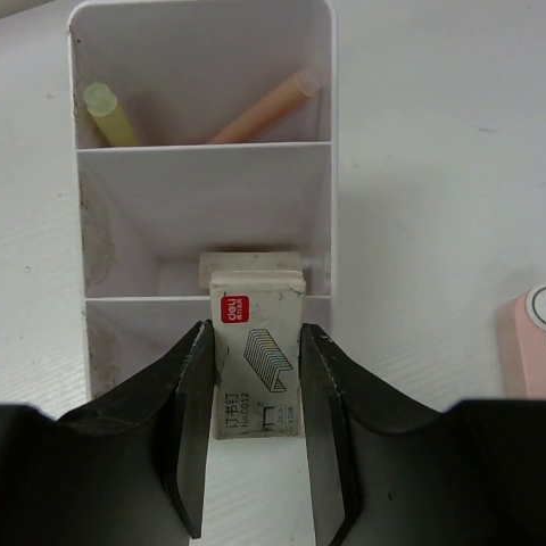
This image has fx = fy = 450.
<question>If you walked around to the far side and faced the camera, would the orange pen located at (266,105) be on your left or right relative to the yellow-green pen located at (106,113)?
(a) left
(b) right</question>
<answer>(a) left</answer>
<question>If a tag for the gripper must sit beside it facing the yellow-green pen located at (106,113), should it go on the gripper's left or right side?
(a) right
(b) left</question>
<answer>(b) left</answer>
